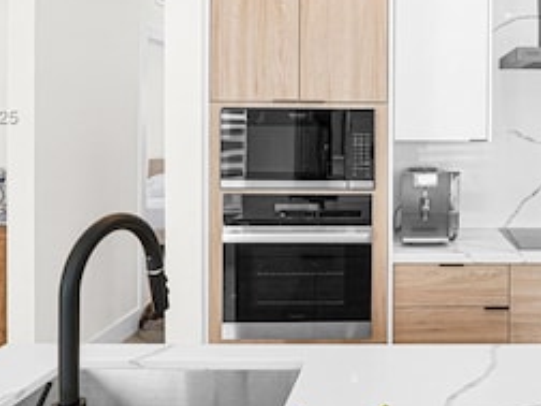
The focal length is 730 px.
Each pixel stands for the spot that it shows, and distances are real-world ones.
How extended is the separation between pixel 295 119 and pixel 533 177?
4.30 feet

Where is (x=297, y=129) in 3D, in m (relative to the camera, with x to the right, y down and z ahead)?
(0.11, -0.30, 2.98)

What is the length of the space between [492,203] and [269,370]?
2154 millimetres

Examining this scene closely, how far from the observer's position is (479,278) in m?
2.92

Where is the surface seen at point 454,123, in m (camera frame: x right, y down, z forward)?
(0.79, -0.34, 3.05)

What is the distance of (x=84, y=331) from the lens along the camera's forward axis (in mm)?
4570

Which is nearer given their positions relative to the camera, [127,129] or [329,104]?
[329,104]

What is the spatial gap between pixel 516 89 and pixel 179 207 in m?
1.69

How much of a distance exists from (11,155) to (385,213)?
7.20ft

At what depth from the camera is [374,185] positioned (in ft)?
9.61

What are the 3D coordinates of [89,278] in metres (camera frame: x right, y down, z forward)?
(-0.99, 0.41, 4.58)

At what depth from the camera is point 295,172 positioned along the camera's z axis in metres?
3.00

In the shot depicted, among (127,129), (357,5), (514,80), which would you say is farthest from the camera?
(127,129)

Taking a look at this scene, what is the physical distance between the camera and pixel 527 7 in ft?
11.0

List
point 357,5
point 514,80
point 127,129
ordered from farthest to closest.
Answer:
point 127,129 → point 514,80 → point 357,5

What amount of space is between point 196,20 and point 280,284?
111 cm

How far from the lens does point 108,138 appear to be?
16.4ft

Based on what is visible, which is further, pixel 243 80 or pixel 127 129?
pixel 127 129

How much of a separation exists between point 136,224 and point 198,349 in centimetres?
63

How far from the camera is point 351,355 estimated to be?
1.70 meters

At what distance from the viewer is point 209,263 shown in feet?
10.1

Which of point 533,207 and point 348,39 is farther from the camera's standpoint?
point 533,207

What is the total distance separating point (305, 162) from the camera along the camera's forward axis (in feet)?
9.79
